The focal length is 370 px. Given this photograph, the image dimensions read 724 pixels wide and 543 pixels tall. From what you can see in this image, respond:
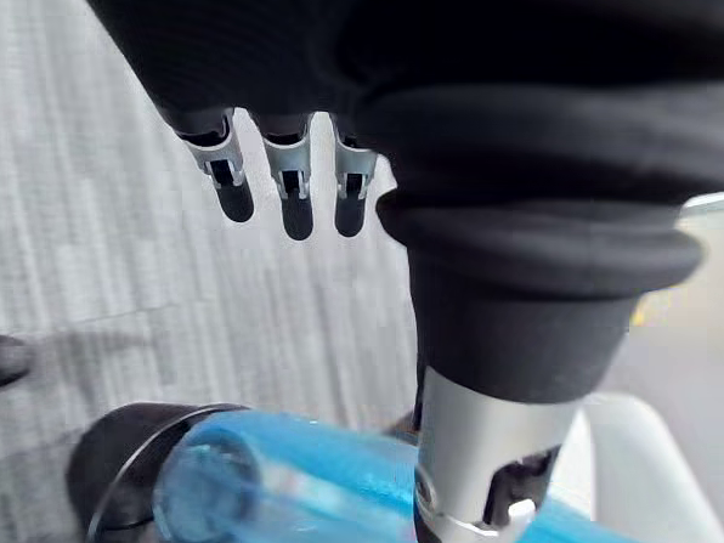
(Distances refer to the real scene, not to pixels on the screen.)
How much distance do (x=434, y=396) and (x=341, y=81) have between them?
0.217 feet

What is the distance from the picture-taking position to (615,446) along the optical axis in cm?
87.2

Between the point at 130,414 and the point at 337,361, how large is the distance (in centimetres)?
42.0

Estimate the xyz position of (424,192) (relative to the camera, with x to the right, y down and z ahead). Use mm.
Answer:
(11, -13, 63)

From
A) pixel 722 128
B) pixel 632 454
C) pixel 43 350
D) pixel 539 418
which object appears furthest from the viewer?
pixel 632 454

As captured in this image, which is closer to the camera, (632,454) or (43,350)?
(43,350)

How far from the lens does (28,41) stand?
48.8 cm

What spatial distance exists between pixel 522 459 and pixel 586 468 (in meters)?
1.010

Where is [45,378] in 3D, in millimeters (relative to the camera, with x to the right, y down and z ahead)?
(-391, 132, 457)

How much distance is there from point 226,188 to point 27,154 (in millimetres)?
490

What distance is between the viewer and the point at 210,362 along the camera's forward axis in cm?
60.8

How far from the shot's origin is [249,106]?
81mm

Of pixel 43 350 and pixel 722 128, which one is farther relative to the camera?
pixel 43 350

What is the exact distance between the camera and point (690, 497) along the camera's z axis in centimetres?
81.1

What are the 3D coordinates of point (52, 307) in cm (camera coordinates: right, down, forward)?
(-39.2, 4.7, 47.1)

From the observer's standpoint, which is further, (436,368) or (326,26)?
(436,368)

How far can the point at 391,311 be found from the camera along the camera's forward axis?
97.8cm

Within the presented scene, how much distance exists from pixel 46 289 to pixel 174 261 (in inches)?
6.26

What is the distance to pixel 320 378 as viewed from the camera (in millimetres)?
772

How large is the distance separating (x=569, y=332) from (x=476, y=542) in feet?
0.209

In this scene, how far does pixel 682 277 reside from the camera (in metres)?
0.062

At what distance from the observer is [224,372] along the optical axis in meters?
0.622

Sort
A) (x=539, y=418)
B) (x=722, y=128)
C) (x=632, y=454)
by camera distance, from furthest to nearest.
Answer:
(x=632, y=454) → (x=539, y=418) → (x=722, y=128)
